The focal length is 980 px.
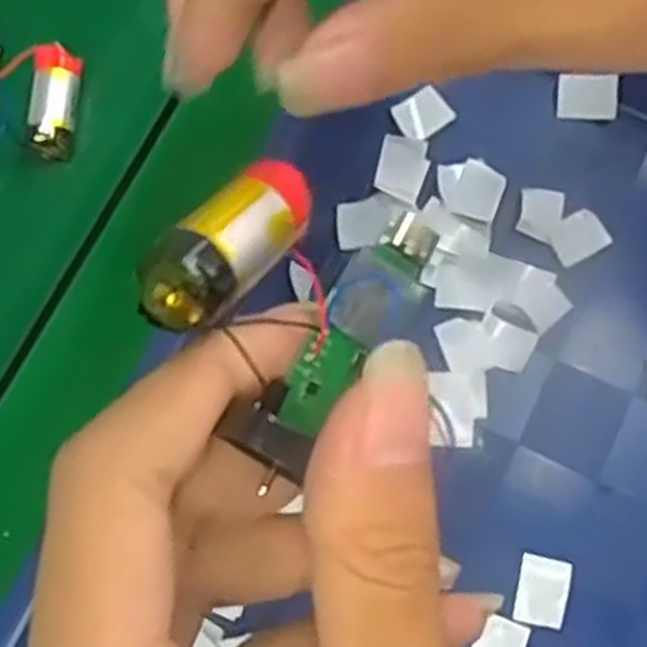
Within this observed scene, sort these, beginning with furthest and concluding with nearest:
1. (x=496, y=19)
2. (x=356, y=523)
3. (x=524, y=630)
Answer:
(x=524, y=630) → (x=496, y=19) → (x=356, y=523)

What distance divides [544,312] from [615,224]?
0.134 feet

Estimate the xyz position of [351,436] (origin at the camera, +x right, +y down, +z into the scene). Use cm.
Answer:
(0.4, 1.6, 14.2)

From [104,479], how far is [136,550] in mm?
11

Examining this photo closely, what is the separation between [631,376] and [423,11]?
0.18 m

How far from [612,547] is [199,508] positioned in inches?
7.20

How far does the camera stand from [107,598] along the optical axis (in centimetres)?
13.1

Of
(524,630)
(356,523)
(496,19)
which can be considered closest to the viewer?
(356,523)

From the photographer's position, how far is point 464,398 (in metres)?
0.31

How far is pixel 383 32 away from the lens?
0.18 meters

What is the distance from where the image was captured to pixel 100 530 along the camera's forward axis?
0.14m

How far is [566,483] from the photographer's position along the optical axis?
307 mm

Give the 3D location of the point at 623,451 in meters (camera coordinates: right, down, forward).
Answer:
(0.096, 0.041, 0.309)

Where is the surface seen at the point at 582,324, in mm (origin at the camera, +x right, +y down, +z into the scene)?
(85, 0, 319)

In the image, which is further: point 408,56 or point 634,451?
point 634,451

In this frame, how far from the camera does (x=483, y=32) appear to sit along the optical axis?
180mm

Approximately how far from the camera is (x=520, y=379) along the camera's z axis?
1.032 ft

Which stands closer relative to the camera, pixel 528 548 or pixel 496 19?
pixel 496 19

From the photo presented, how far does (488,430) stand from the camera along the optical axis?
12.24 inches

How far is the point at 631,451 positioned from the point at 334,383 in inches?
6.81

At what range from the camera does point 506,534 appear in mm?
305

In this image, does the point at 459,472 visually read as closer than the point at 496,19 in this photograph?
No
